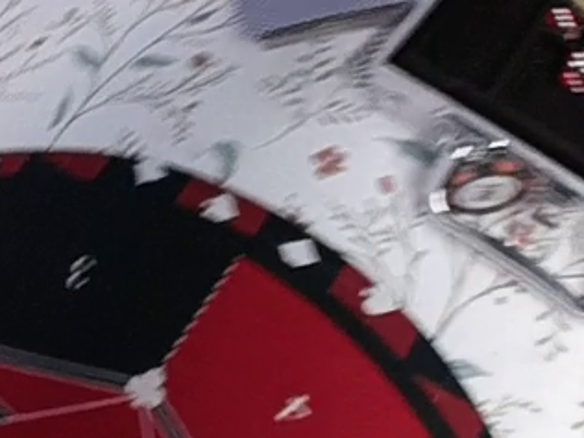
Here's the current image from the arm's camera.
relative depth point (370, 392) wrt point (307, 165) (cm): -5
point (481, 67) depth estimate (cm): 30
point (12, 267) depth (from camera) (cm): 28
